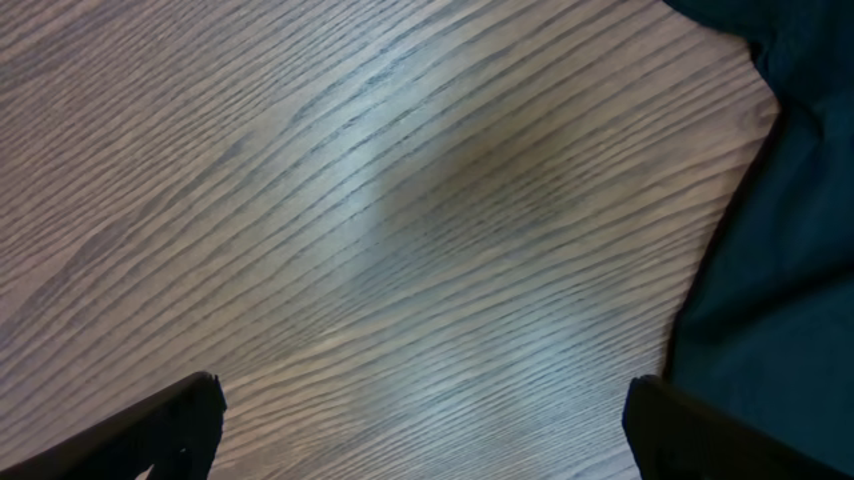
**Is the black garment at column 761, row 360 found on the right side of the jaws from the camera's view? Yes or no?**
Yes.

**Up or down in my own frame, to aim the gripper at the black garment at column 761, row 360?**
Shift down.

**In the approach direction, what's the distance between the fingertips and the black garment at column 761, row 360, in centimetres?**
The black garment at column 761, row 360: 13.3 centimetres.

